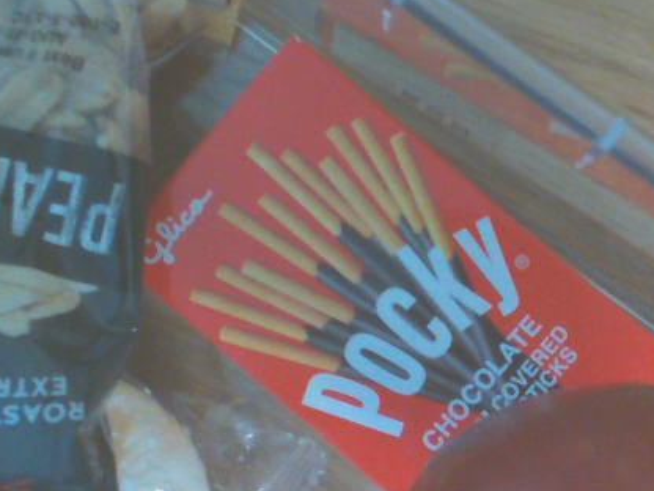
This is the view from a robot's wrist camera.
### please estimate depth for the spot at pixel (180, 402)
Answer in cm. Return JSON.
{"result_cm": 26.1}

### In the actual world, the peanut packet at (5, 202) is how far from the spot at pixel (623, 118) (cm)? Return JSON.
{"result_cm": 16.4}

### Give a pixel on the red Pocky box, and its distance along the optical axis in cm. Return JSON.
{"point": [407, 296], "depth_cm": 23.2}

